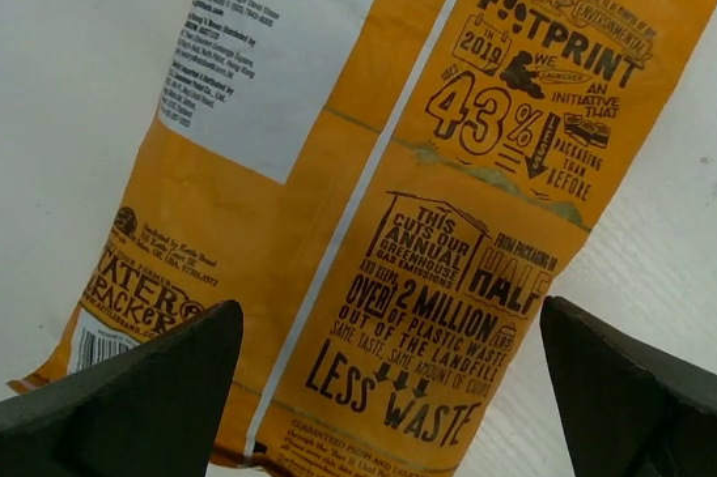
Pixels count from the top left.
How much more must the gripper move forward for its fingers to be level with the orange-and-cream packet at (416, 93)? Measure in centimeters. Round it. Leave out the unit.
6
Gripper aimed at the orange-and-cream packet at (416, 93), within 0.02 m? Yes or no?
No
